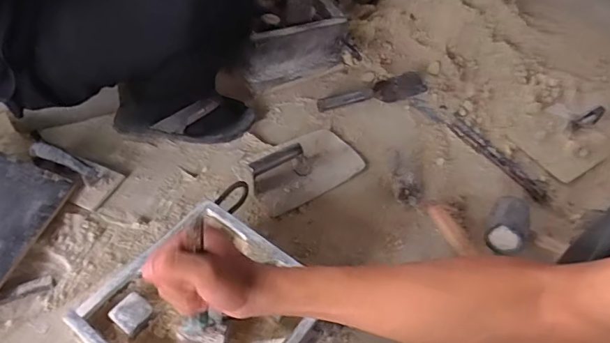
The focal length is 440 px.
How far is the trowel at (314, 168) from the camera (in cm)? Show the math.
Edge pixels: (255, 195), (350, 145)
Physical size ~ 19.9 cm
Apparent size = sqrt((350 - 255)**2 + (195 - 145)**2) = 107 px
Distance = focal length * physical size / apparent size = 440 * 19.9 / 107 = 81.8 cm
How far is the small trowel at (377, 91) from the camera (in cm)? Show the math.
Edge pixels: (319, 111), (423, 79)
Physical size ~ 24.4 cm
Apparent size = sqrt((423 - 319)**2 + (111 - 79)**2) = 109 px
Distance = focal length * physical size / apparent size = 440 * 24.4 / 109 = 98.5 cm
